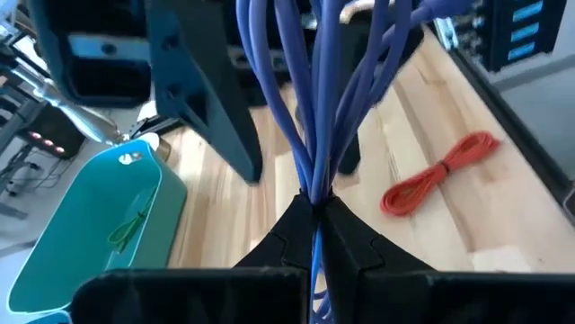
Q: which one closer to camera, the point at (173, 204) or the point at (14, 211)?
Options: the point at (173, 204) | the point at (14, 211)
A: the point at (173, 204)
Q: At what distance from the camera does the point at (197, 165) appear?
Options: 0.61 m | 1.08 m
A: 0.61 m
Q: How far does the camera sit from the point at (544, 248)?
Options: 0.08 m | 0.15 m | 0.27 m | 0.50 m
A: 0.27 m
Q: Report the depth value at the point at (271, 171).
Options: 1.02 m | 0.24 m | 0.50 m
A: 0.50 m
Q: The point at (169, 59) is it farther from camera than the point at (482, 260)?
Options: No | Yes
A: No
